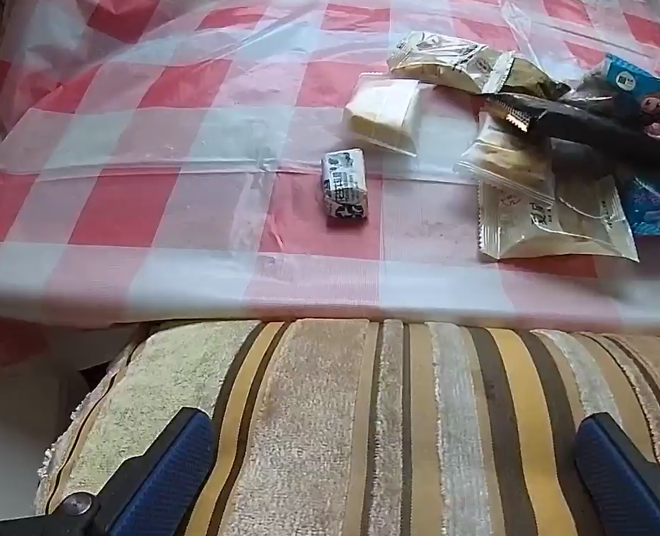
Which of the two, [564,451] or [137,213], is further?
[137,213]

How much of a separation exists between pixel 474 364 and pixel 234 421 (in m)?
0.07

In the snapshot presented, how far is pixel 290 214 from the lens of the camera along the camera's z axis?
0.693 ft

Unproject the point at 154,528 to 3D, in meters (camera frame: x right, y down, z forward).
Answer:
(-0.040, 0.054, 0.076)

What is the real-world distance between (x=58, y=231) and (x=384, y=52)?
0.823ft

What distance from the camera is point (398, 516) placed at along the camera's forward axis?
0.09m

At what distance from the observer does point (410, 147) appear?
21.7 cm

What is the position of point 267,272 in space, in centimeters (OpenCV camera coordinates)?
(-2.8, 0.2, 19.3)

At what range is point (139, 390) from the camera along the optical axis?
13.6cm

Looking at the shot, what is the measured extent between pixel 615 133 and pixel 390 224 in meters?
0.13

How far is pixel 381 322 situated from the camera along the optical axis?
0.17 metres

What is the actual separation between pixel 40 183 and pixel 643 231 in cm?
35.8

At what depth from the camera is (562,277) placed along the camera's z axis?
188mm

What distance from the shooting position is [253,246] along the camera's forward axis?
0.20 m

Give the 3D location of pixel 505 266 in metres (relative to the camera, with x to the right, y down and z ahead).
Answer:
(0.082, -0.001, 0.192)

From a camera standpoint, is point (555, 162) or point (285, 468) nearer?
point (285, 468)

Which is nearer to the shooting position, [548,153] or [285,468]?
[285,468]

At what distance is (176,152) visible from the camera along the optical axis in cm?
24.0

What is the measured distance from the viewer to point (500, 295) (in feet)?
0.60

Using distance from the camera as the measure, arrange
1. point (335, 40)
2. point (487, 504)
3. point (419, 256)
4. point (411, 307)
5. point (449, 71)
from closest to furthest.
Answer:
point (487, 504) → point (411, 307) → point (419, 256) → point (449, 71) → point (335, 40)

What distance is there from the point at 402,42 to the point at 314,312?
22.5 centimetres

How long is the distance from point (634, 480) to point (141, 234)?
0.730ft

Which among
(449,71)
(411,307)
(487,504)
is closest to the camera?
(487,504)
